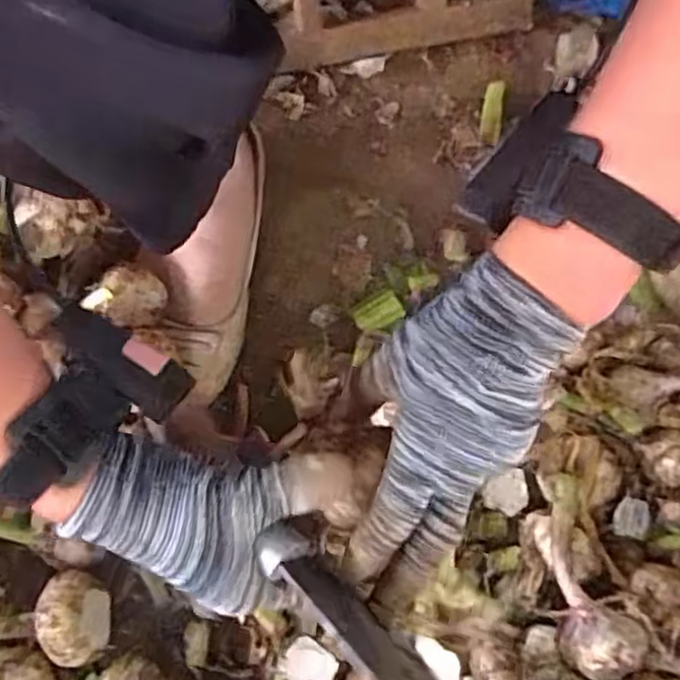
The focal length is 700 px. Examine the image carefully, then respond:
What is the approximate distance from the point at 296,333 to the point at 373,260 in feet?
0.286

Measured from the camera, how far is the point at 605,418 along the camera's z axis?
52.0 cm

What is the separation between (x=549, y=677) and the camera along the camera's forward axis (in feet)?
1.536

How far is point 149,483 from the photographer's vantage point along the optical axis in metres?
0.299

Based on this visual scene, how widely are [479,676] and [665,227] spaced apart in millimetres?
289

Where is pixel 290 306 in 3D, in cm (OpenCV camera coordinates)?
(-4.2, -2.6, 56.1)

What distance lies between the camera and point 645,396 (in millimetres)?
525

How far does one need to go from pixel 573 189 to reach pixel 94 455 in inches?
8.84

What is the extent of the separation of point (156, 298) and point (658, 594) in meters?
0.384

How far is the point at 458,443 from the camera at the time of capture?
1.012 feet

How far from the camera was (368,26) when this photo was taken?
0.628 metres

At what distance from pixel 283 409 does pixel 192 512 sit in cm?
24.6

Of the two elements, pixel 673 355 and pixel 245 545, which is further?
pixel 673 355

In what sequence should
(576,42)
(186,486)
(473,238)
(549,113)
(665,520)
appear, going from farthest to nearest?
1. (576,42)
2. (473,238)
3. (665,520)
4. (549,113)
5. (186,486)

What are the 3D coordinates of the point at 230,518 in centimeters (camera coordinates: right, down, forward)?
(-4.9, 7.8, 30.0)

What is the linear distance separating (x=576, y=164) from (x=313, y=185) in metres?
0.333

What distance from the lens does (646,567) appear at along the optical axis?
0.483m

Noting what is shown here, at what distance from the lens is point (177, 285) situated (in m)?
0.499

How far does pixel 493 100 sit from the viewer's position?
62.2cm

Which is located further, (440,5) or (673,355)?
(440,5)

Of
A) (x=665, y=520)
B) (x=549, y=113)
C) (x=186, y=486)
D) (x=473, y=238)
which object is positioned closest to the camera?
(x=186, y=486)

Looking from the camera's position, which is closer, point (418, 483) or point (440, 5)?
point (418, 483)

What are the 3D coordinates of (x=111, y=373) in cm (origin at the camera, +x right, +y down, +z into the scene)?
(-10.8, 1.6, 32.0)
